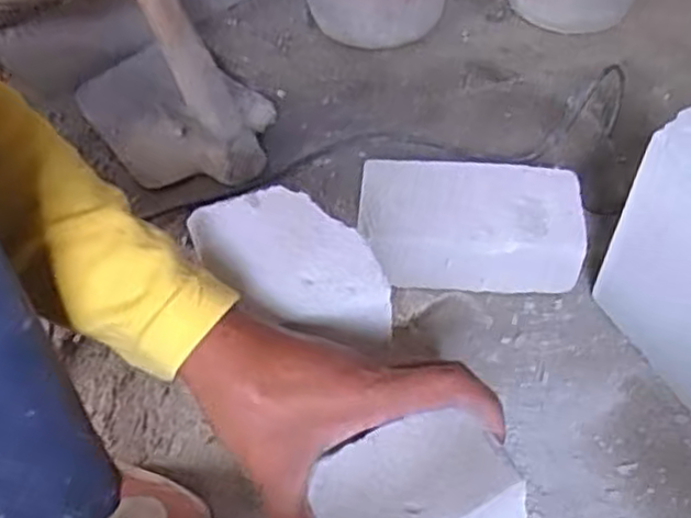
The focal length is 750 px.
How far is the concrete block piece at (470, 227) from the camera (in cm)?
69.7
